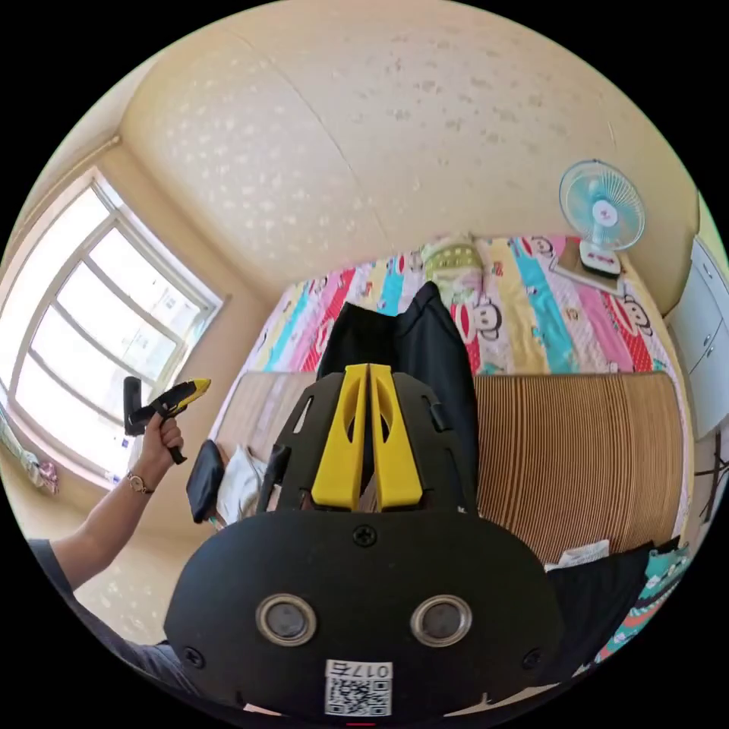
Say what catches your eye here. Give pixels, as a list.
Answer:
- pants (433, 342)
- striped cartoon sheet (577, 304)
- brown woven mat (585, 448)
- small fan (603, 209)
- window (99, 319)

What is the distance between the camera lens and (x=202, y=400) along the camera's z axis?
1.617m
